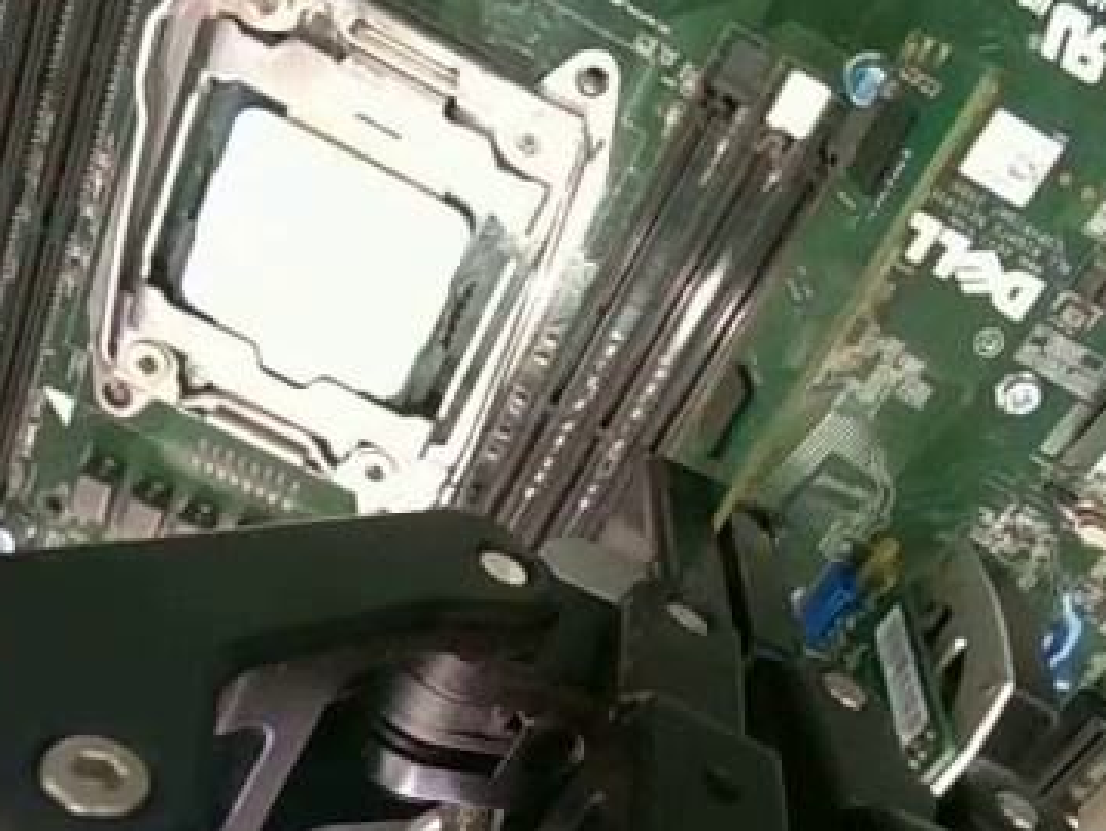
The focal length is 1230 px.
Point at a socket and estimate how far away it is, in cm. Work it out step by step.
Location: (350, 227)
Opposite edges: (127, 135), (549, 310)
Size in pixels = sqrt((549 - 127)^2 + (310 - 135)^2) = 457 px
Actual size: about 7.7 cm
Depth = focal length * actual size / size in pixels = 1230 * 7.7 / 457 = 20.7 cm
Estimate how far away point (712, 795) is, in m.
0.096
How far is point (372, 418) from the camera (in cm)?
22.9
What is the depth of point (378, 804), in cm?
10.7
